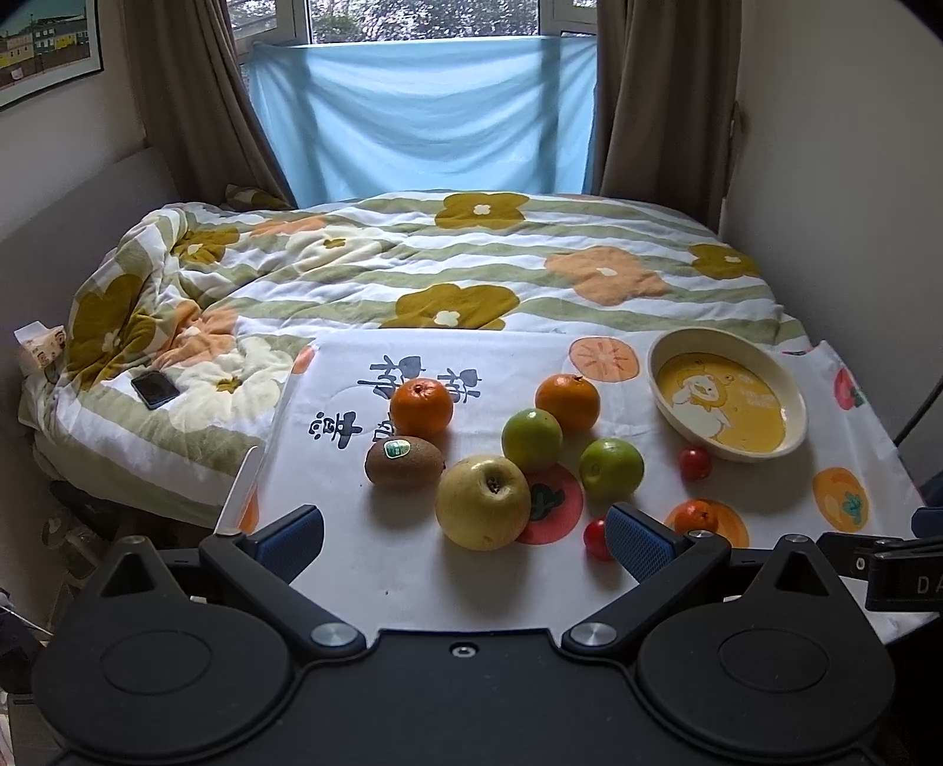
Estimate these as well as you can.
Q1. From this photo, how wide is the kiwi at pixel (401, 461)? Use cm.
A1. 4.4 centimeters.

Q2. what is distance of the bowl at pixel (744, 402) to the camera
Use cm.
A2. 42.2 centimeters.

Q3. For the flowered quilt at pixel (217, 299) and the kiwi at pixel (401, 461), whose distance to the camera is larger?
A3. The flowered quilt.

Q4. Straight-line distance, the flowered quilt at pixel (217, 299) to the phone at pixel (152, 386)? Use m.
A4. 0.330 meters.

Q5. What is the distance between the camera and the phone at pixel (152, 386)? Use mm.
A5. 756 millimeters.

